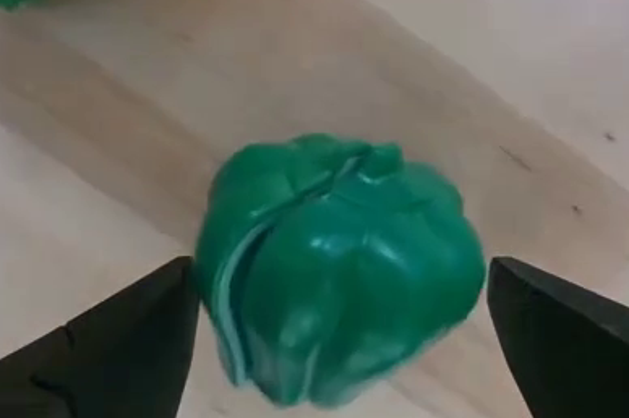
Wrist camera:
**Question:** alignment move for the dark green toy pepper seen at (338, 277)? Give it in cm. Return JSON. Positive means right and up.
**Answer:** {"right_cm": -0.5, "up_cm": 1.2}

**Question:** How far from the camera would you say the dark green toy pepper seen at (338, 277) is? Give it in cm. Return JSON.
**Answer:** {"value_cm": 8.7}

